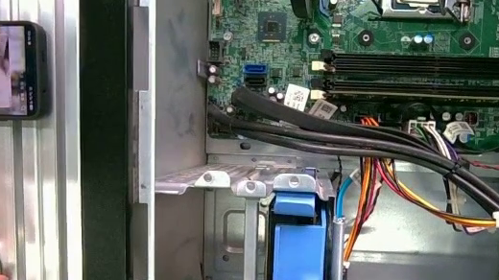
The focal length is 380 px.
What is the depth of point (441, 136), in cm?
27.5
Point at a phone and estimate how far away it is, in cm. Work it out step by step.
Location: (14, 71)
Endpoints: (14, 21), (14, 119)
Size in the image = 119 - 21 = 98 px
Physical size ≈ 7.9 cm
Depth = focal length * physical size / size in the image = 380 * 7.9 / 98 = 30.6 cm
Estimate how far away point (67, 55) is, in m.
0.319
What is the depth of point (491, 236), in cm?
30.7
